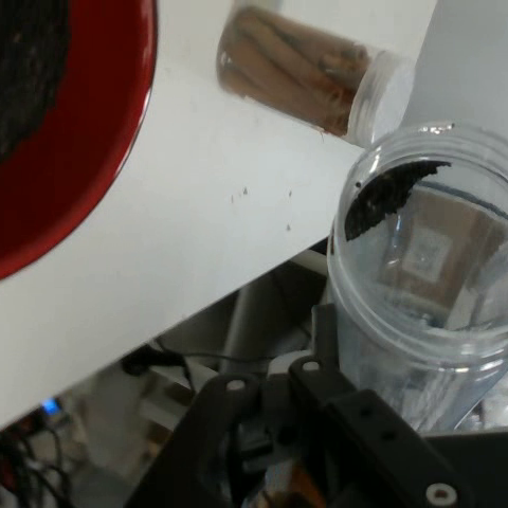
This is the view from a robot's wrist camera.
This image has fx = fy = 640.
Which side, left or right, should the arm veer to deliberately nudge the red bowl seen at (x=61, y=169)?
left

Which way should the red bowl seen at (x=61, y=169) be pushed to move it toward the nearest side edge of the photo, right or left?
left

